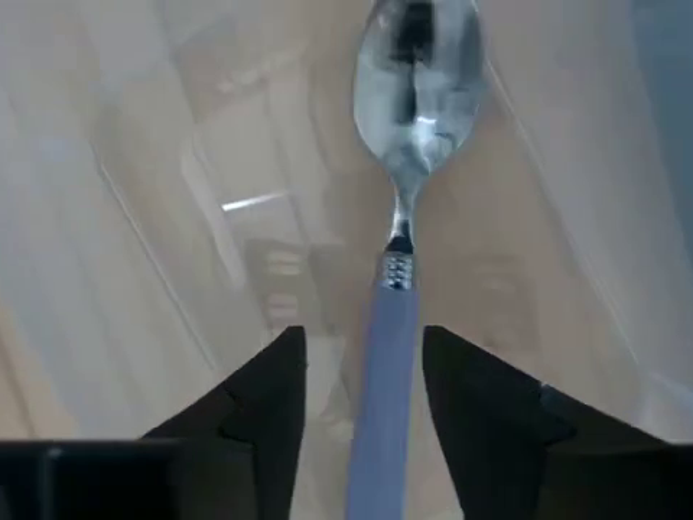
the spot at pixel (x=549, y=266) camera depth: 5.6 in
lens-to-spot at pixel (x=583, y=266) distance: 5.6 in
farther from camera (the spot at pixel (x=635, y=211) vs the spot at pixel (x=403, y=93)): the spot at pixel (x=635, y=211)
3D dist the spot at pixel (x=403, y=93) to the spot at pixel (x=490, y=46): 1.5 in
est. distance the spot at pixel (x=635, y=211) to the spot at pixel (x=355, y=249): 3.3 in
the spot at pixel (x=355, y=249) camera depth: 5.7 in
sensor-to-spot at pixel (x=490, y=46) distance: 5.4 in
